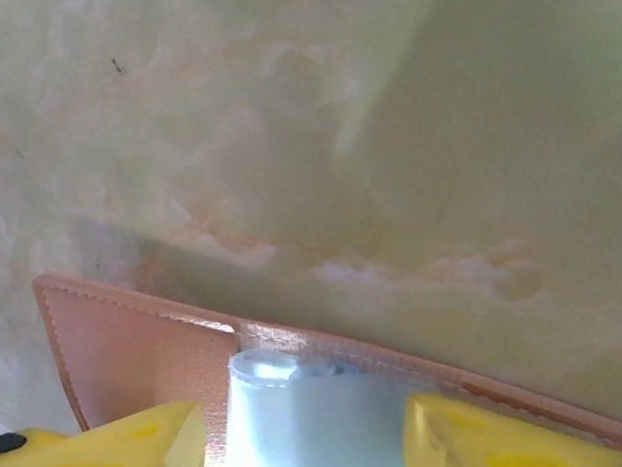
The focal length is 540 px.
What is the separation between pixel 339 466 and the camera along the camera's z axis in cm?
9.9

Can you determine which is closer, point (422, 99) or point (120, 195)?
point (422, 99)

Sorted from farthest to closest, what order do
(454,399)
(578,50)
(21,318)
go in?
(21,318) > (454,399) > (578,50)

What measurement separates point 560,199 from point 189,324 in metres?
0.08

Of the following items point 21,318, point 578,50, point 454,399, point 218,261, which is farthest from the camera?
point 21,318

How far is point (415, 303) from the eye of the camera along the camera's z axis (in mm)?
96

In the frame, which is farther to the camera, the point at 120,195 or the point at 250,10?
the point at 120,195

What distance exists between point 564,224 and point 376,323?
3.7cm

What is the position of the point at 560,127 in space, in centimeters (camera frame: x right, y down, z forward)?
(3.5, -1.5, 7.7)

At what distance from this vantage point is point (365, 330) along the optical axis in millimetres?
103

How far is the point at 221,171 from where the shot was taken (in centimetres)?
11.3

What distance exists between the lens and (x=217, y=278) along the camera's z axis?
4.78 inches

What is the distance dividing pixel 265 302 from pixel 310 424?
2.7 cm

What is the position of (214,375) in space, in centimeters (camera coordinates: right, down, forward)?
(-2.2, 3.2, 12.1)

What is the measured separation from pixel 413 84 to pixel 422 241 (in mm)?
26

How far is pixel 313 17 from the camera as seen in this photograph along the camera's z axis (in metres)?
0.09

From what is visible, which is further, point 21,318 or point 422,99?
point 21,318

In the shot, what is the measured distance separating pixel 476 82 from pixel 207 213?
63 mm

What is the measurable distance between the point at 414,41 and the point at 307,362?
0.06 metres

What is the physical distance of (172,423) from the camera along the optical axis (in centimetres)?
8.1

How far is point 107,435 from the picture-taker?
7.8 centimetres

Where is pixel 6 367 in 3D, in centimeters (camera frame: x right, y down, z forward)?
(-10.8, 4.8, 18.9)

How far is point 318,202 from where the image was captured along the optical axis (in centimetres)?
10.2
